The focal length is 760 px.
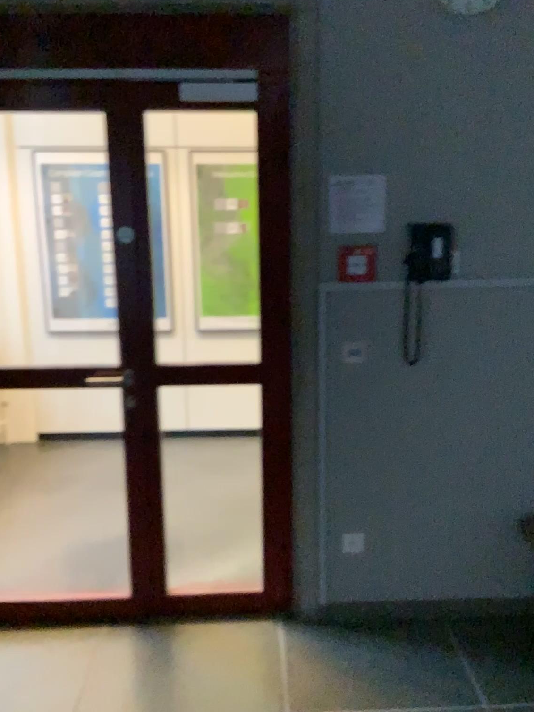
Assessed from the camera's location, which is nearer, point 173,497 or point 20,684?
point 20,684

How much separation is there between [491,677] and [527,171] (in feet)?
6.18

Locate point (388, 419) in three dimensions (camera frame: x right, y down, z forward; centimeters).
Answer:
(49, 26, 306)

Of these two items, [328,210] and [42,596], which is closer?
[328,210]

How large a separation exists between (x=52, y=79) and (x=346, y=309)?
4.50ft

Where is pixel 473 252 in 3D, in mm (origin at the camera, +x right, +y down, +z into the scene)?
(802, -399, 2945)

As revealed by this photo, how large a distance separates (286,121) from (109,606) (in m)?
2.07

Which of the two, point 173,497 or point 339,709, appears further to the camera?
point 173,497

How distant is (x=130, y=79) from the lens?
111 inches

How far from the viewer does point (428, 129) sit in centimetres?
285

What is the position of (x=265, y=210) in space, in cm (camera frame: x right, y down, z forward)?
(-1, -56, 296)

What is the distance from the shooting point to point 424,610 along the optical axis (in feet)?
10.4

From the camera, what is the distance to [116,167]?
114 inches

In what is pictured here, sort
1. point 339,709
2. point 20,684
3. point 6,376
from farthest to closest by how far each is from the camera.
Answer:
point 6,376
point 20,684
point 339,709

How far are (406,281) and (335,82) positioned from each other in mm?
777

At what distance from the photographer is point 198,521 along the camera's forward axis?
167 inches

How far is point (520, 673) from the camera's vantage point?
2.73 metres

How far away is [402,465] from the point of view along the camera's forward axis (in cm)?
310

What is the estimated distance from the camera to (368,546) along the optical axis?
3165 mm

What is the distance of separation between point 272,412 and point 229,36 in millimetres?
1422

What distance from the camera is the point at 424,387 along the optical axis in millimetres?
3037

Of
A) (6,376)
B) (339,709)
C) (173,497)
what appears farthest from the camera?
(173,497)

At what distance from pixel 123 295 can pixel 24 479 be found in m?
2.35
